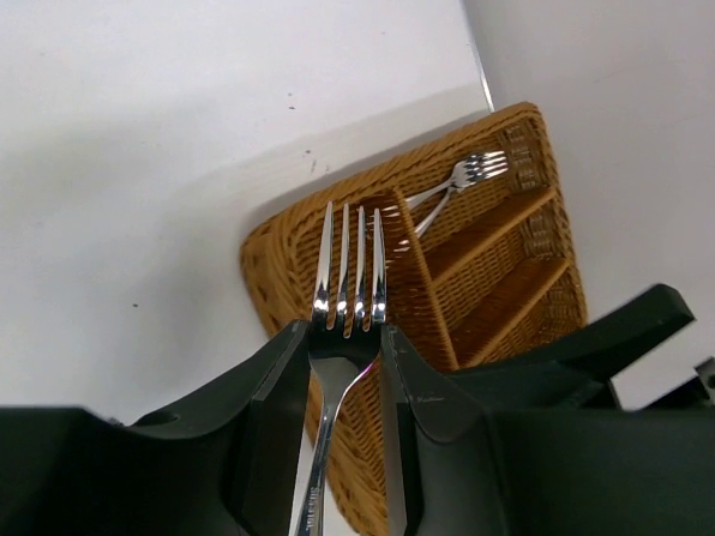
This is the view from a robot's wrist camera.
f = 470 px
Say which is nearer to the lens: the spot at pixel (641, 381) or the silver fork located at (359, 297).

silver fork located at (359, 297)

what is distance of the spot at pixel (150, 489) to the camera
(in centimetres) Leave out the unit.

4.6

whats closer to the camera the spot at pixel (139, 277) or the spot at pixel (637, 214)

spot at pixel (139, 277)

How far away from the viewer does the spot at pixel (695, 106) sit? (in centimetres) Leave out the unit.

48.9

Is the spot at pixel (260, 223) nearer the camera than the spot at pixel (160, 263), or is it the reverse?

spot at pixel (160, 263)

